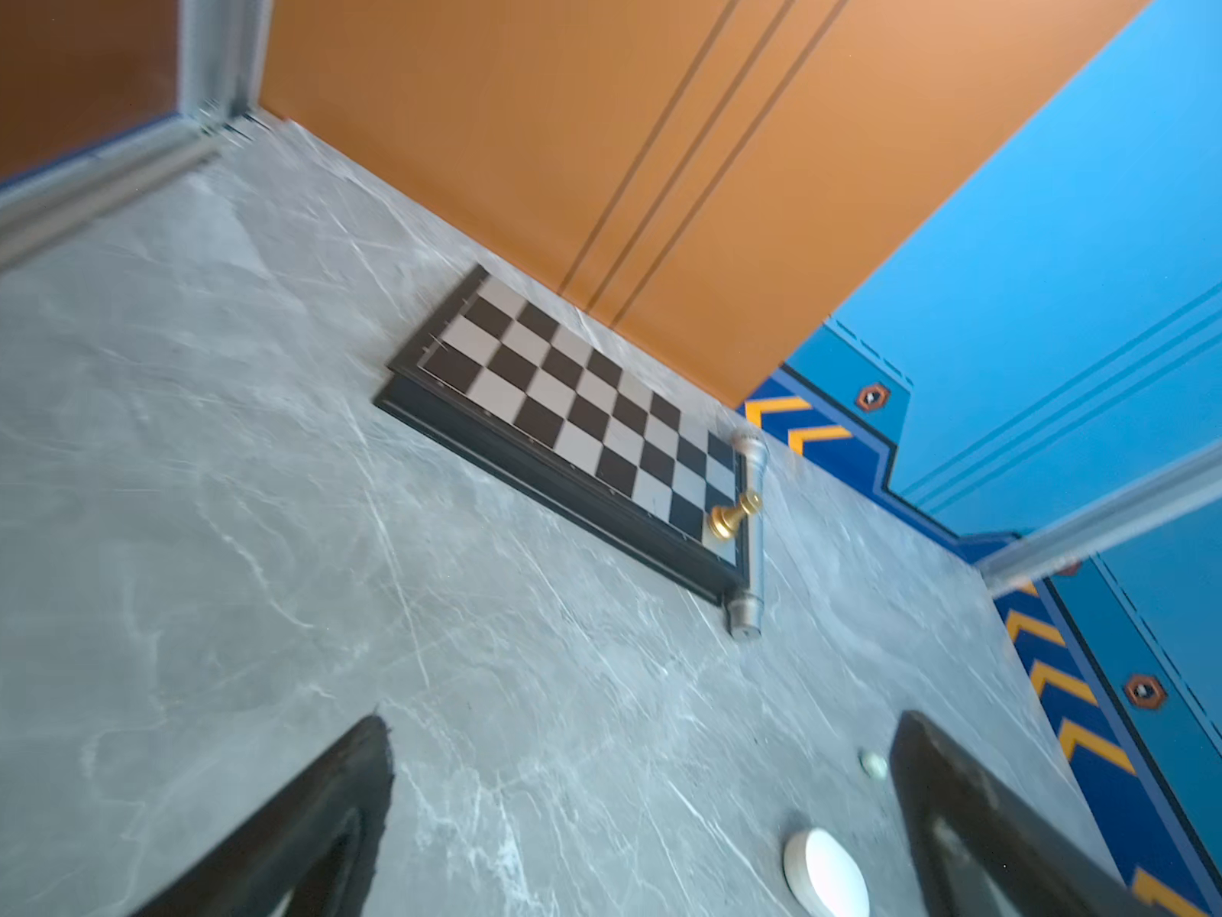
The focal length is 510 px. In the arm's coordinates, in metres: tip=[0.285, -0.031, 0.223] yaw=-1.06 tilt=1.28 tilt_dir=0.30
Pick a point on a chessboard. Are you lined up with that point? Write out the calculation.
Chessboard: pixel (501, 383)
Going straight down, the gripper lands at: (351, 875)
Offset right in the image: about 0.003 m
Offset up in the image: about 0.273 m
Image right, in the arm's axes = (cos(yaw), sin(yaw)) = (cos(-1.06), sin(-1.06)) = (0.489, -0.872)
Image up, in the arm's axes = (-sin(yaw), cos(yaw)) = (0.872, 0.489)
Move = offset right * image right + offset up * image up = 0.003 * (0.489, -0.872) + 0.273 * (0.872, 0.489) = (0.240, 0.131) m
New position = tip + move = (0.285, -0.031) + (0.240, 0.131) = (0.525, 0.100) m
Length of the move = sqrt(0.240^2 + 0.131^2) = 0.273 m
Lined up (within 0.02 m)? 0.273 >= 0.02, so no
